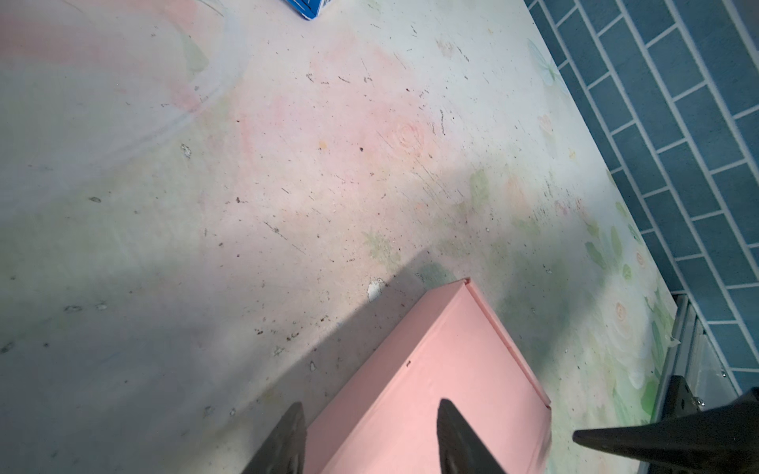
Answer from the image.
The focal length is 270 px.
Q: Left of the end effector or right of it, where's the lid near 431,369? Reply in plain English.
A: With respect to the fingers, the lid near 431,369 is located on the right.
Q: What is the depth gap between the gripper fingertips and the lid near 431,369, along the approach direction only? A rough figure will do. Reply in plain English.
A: The axial distance from the jaws to the lid near 431,369 is 0.04 meters.
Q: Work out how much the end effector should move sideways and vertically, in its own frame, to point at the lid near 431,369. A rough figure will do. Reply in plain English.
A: The in-plane displacement from the gripper axis to the lid near 431,369 amounts to 0.03 meters right and 0.03 meters down.
